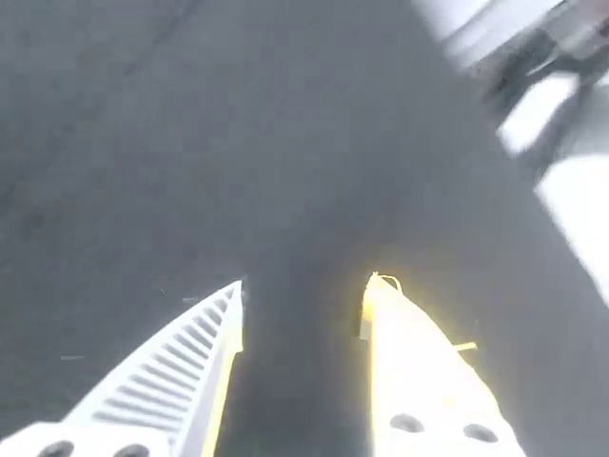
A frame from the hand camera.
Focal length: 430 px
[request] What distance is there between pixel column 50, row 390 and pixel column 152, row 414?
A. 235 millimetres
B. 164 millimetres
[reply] B.
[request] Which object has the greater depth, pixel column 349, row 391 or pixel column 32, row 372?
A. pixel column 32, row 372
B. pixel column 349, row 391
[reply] B.
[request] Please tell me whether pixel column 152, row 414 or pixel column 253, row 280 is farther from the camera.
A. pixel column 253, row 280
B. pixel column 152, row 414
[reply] A.
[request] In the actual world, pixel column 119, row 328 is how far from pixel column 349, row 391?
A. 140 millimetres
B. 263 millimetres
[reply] A.
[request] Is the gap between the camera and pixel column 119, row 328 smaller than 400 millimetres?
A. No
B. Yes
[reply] B.
